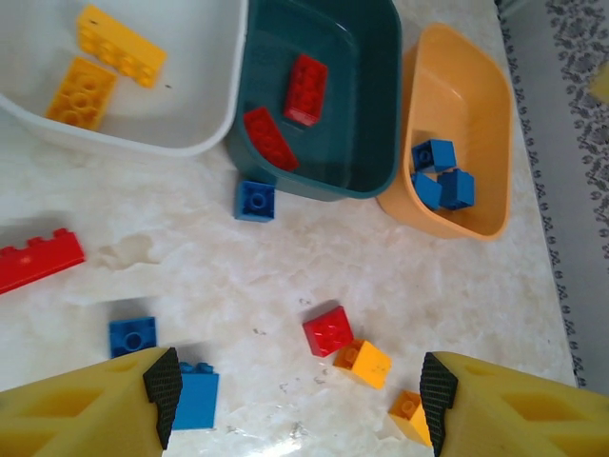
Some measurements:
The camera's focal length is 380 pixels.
In terms of distance from the camera, does point x=61, y=40 exceed point x=495, y=174?
A. Yes
B. No
=> B
Say the depth of point x=545, y=365.
A. 52.3 centimetres
B. 30.8 centimetres
C. 18.2 centimetres
=> A
Judging from the image, how far is point x=437, y=98 from point x=101, y=208?
A. 43.1 centimetres
B. 208.6 centimetres
C. 94.9 centimetres
=> A
Report the depth value at point x=498, y=128.
A. 11.4 centimetres
B. 47.5 centimetres
C. 23.3 centimetres
=> B
Distance between point x=495, y=174 and point x=545, y=365 please
A. 72.9 centimetres
B. 28.7 centimetres
C. 45.7 centimetres
=> B
